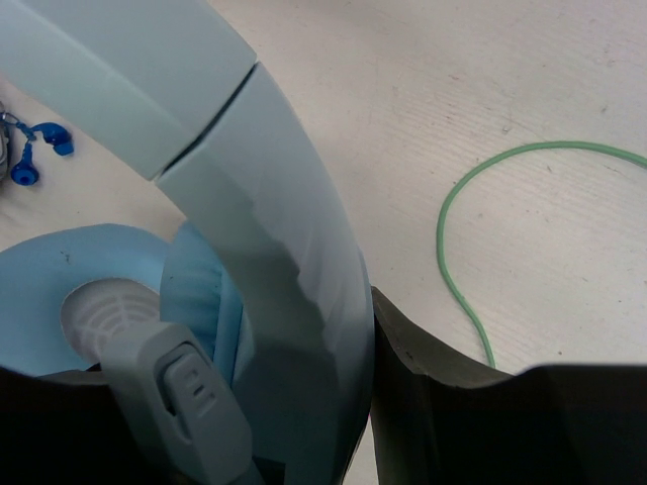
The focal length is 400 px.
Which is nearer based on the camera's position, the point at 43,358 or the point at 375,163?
the point at 43,358

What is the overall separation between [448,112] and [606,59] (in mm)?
79

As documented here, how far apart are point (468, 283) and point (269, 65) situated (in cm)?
18.0

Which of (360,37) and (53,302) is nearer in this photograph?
(53,302)

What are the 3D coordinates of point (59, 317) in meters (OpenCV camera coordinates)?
(-0.103, 0.027, 0.152)

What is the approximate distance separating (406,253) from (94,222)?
0.23 meters

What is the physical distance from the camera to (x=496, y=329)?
0.24m

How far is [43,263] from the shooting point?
15.7 cm

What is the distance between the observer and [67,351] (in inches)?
5.90

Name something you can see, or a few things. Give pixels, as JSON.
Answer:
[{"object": "thin pale green cable", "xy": [440, 232]}]

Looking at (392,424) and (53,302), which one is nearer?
(392,424)

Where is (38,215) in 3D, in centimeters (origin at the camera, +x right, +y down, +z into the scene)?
(-22.5, -2.6, 30.8)

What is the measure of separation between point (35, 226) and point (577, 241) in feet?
1.25

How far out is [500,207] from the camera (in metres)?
0.22

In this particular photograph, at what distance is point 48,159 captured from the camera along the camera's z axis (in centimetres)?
29.7

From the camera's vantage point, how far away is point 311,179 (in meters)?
0.07

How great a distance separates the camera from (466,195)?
0.745ft

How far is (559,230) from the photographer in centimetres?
21.8
